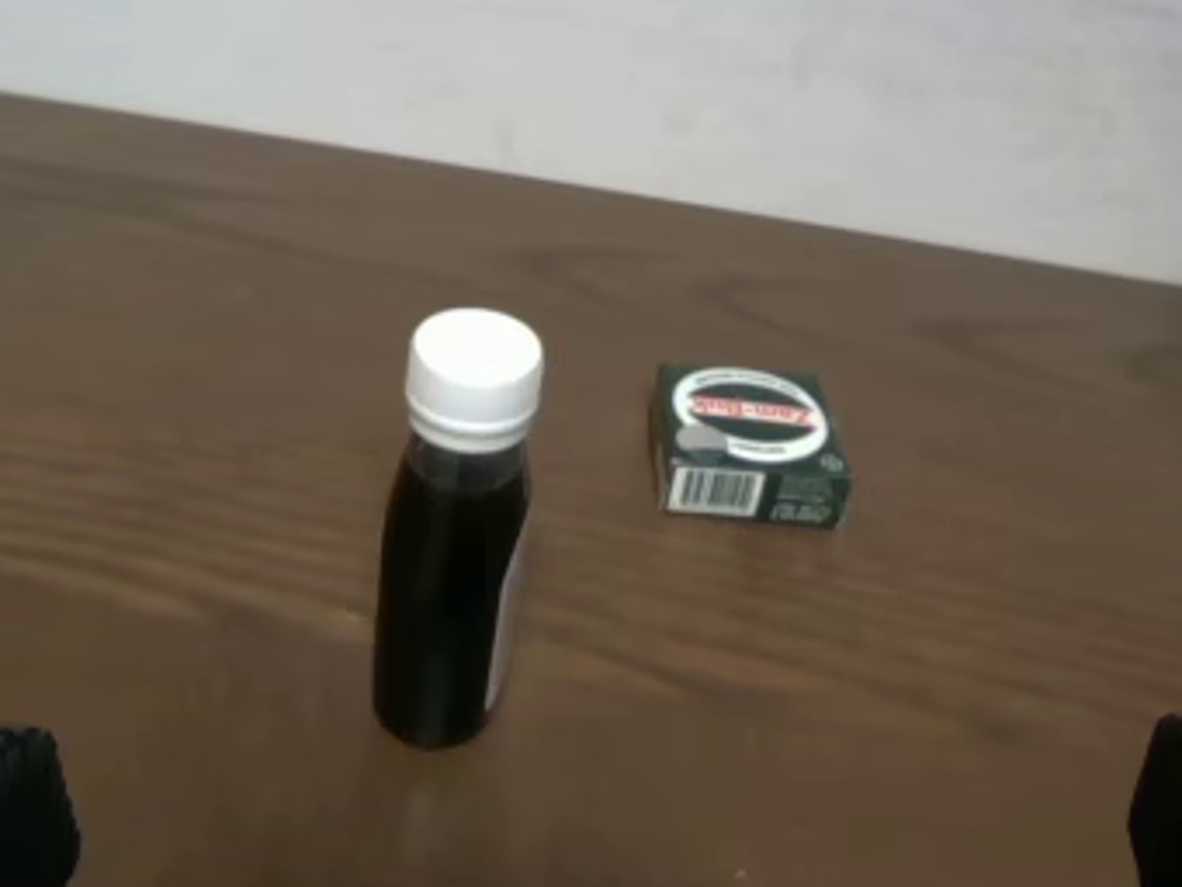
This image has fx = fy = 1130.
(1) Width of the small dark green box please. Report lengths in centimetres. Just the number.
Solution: 6.4
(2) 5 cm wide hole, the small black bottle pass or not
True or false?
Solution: true
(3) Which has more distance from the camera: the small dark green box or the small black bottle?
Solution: small dark green box
